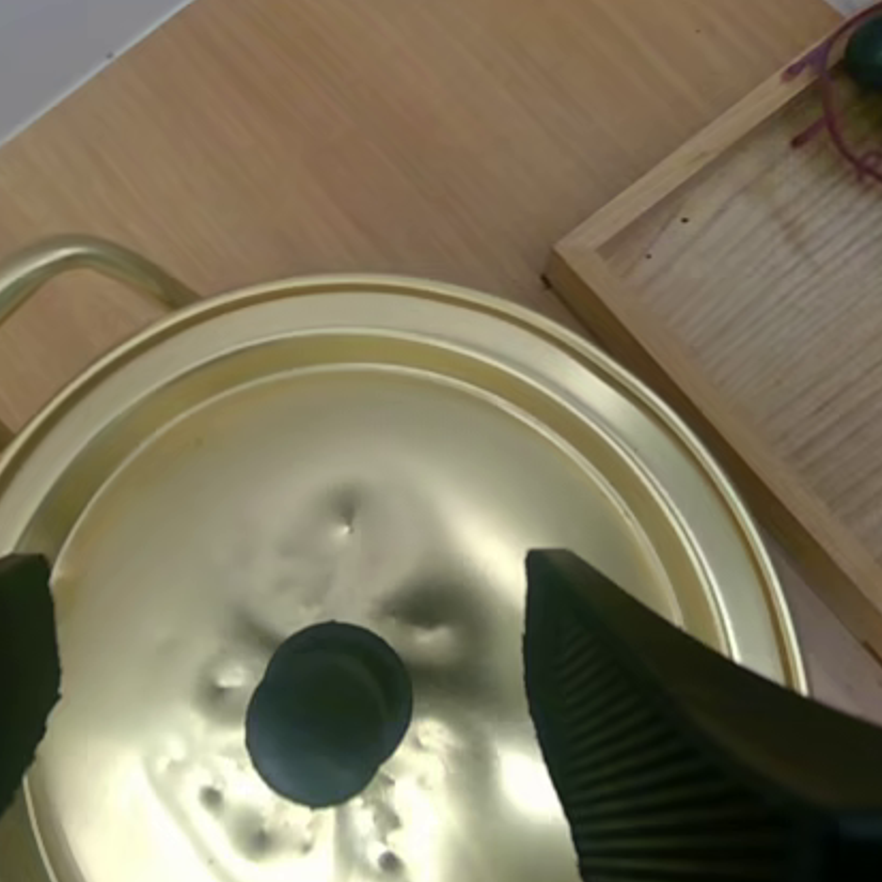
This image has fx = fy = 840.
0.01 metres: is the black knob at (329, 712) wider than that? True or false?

True

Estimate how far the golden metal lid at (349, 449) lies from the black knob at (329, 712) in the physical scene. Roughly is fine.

6 centimetres

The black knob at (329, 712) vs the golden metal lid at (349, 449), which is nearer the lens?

The black knob

